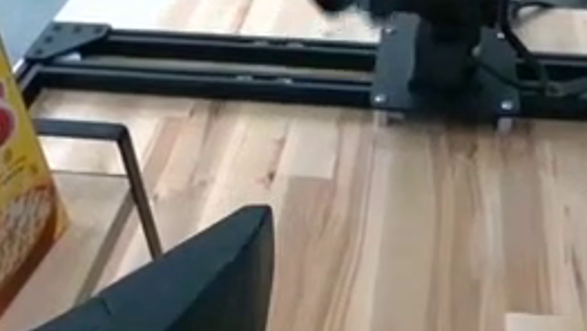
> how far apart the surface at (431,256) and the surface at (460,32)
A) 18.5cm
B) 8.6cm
A
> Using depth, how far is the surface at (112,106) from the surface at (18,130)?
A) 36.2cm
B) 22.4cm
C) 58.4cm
A
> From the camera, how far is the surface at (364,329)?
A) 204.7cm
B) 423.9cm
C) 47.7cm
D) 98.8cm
C
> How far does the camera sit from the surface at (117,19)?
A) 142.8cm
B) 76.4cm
B
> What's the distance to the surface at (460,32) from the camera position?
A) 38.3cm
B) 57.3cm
B
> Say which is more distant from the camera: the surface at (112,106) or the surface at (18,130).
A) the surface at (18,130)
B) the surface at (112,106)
B
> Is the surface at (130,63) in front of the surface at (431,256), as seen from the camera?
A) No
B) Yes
A
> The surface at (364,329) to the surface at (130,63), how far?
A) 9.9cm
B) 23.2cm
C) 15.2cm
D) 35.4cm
D
